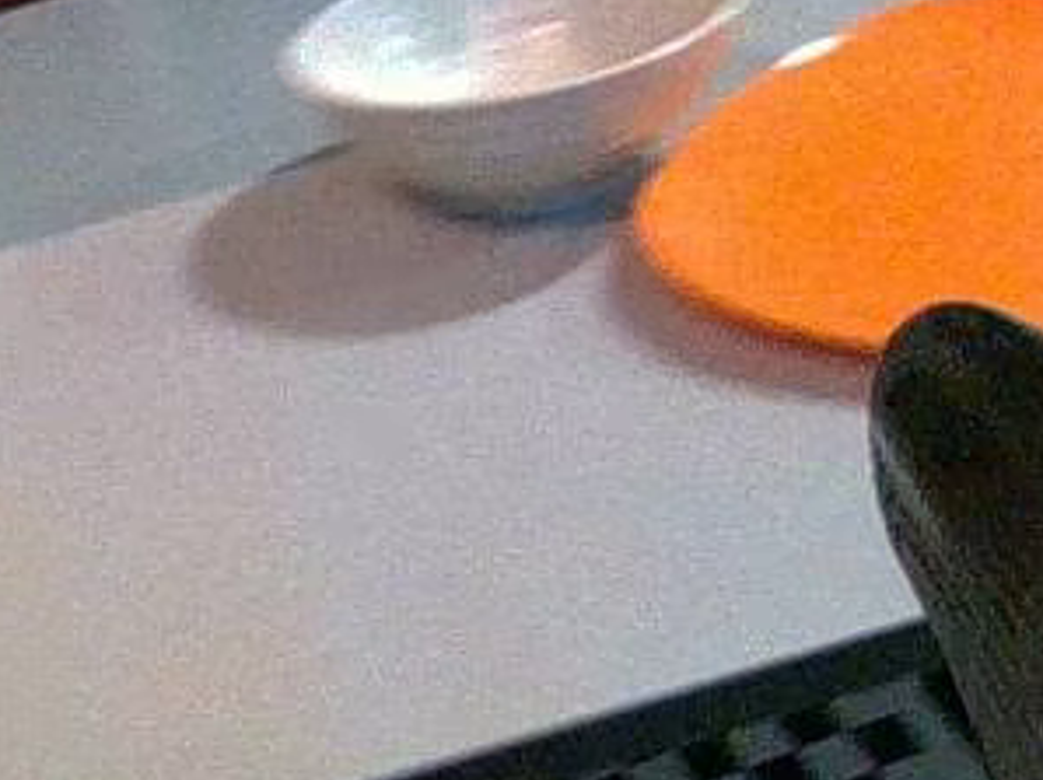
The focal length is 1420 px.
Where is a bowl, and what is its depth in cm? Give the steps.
Position in the image: (533, 99)
Opposite edges: (335, 118), (734, 26)
Span in pixels = sqrt((734 - 335)^2 + (118 - 26)^2) = 409 px
Actual span ≈ 12.4 cm
Distance = focal length * actual span / span in pixels = 1420 * 12.4 / 409 = 43.1 cm
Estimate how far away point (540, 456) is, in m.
0.362
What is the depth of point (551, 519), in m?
0.340
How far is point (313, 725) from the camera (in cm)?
30.3
